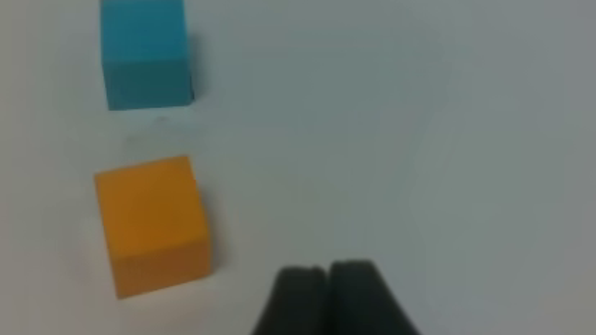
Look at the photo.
Operator: What advance is still needed to bring the fingertips level with the small plain orange cube at column 159, row 239, in inches?
Robot: 8.0in
Operator: To grab the small plain orange cube at column 159, row 239, do I steer left or right?
Robot: Left
Operator: In the approach direction, what's the distance between the fingertips and the blue cube at column 146, row 43, in inches?
Robot: 11.5in
Operator: How far must the arm move sideways so the gripper is aligned with the blue cube at column 146, row 43, in inches?
Robot: Left: 2.4in
